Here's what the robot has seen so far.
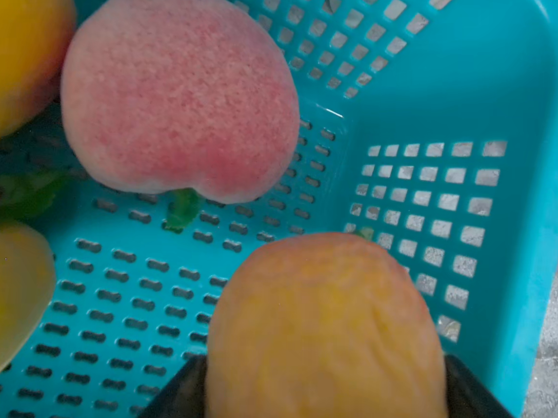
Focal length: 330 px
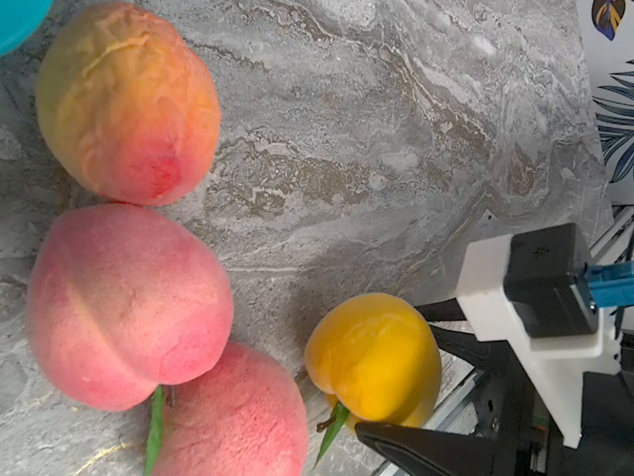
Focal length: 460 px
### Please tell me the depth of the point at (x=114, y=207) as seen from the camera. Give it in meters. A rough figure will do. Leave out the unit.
0.18

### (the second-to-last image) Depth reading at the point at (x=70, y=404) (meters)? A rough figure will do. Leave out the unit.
0.17

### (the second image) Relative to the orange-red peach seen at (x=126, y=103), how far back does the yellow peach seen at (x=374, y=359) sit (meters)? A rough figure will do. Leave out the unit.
0.07

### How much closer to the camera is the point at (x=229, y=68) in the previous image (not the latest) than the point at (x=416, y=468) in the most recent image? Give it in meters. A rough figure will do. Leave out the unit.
0.14

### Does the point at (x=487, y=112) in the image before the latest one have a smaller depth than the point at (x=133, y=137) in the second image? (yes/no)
Yes.

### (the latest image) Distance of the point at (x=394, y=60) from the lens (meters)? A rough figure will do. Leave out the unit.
0.34

